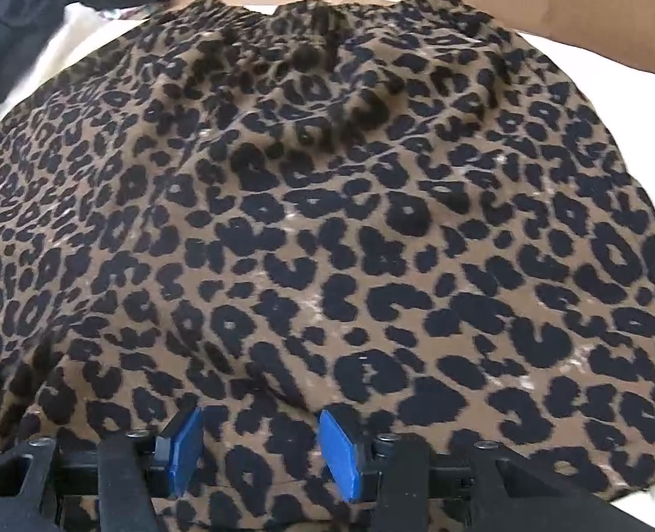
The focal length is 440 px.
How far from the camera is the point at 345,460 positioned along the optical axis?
9.5 cm

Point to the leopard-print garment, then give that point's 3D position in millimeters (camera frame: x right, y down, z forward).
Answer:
[304,239], at (-13, -15, 251)

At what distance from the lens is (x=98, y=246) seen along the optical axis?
0.929 ft

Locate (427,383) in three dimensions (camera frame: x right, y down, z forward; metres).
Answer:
(0.047, 0.053, 0.199)

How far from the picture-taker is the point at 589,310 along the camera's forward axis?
0.207 metres

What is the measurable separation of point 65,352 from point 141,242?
0.296 feet

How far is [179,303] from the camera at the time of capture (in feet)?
0.777

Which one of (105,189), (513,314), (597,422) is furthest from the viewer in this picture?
(105,189)

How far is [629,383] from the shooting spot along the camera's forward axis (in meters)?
0.182

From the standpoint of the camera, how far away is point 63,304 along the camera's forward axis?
257mm

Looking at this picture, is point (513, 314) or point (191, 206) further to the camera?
point (191, 206)

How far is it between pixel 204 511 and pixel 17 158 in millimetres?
418

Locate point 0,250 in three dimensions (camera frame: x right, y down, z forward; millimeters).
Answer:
(-267, -19, 300)

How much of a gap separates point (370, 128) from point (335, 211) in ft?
0.261

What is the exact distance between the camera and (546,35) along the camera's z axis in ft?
1.294

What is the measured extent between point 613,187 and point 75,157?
0.430 metres

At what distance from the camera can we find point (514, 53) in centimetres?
32.1

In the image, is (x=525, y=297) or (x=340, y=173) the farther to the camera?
(x=340, y=173)
